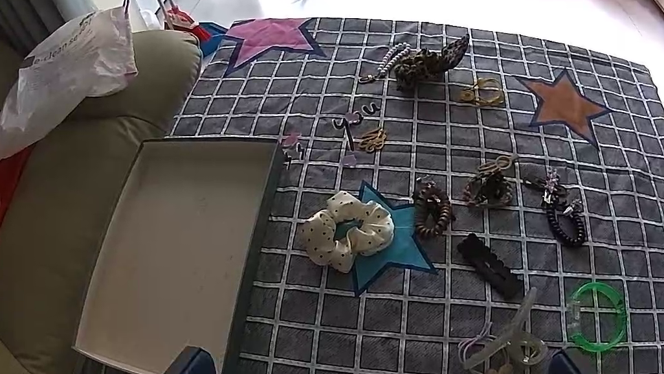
Assess: is the white polka-dot scrunchie too wide for a finger spread of 9 cm? Return a boolean.
False

To place the white polka-dot scrunchie at the white tray seen at 176,264, which direction across the image would it travel, left or right?
left

